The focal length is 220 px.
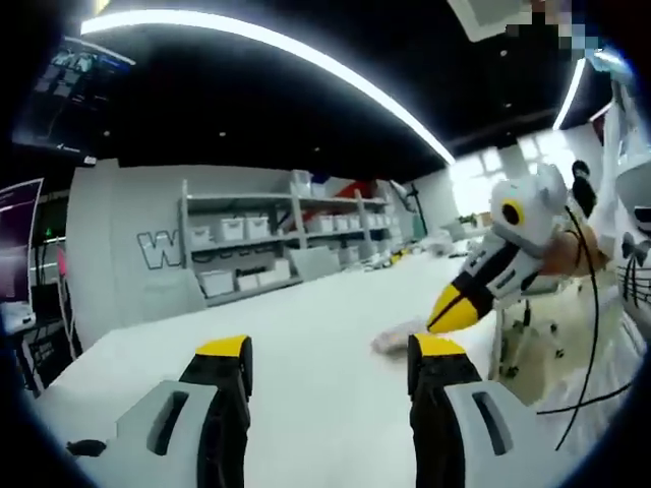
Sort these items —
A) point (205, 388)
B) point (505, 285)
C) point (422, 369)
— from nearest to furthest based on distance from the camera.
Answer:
1. point (205, 388)
2. point (422, 369)
3. point (505, 285)

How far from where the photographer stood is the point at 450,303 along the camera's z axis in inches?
8.03

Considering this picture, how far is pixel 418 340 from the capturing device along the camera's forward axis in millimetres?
97

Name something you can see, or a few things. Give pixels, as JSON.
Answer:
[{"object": "white table", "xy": [305, 315]}, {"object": "resealable bag", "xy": [390, 340]}]

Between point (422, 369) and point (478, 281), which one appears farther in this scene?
point (478, 281)

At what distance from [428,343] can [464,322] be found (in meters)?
0.123

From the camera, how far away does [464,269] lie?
21.2 centimetres

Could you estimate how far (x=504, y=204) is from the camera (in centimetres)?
15.3

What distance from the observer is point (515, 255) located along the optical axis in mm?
163

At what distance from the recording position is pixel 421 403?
6.3 cm

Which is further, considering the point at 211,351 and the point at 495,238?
the point at 495,238

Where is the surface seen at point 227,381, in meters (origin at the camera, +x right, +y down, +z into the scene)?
(-0.039, 0.050, 0.062)

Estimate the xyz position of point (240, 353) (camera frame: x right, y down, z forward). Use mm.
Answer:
(-41, 46, 81)

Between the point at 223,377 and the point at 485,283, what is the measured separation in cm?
23.3

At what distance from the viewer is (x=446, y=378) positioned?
6.6cm

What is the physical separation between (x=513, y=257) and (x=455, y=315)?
0.291 feet

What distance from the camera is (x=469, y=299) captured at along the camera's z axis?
7.35 inches

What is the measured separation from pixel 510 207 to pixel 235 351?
23.3 cm
